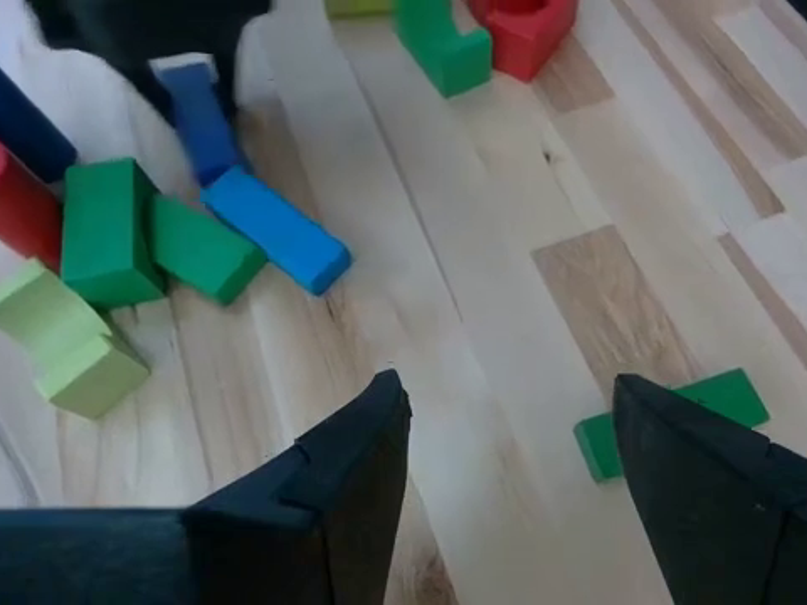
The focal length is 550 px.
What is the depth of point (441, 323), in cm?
24.7
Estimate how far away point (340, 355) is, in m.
0.240
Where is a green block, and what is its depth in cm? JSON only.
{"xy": [110, 271], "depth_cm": 22.3}
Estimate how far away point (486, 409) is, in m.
0.231
